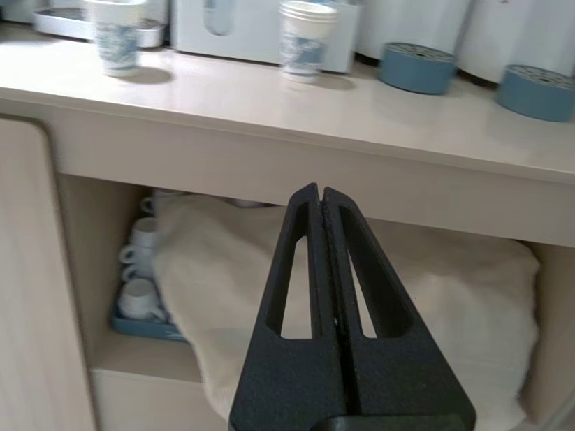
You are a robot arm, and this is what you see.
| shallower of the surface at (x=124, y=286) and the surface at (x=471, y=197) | surface at (x=471, y=197) |
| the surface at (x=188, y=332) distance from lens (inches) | 30.7 |
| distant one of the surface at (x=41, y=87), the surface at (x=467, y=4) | surface at (x=467, y=4) |
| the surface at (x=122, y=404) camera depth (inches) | 32.8 |
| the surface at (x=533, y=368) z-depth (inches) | 33.1 |
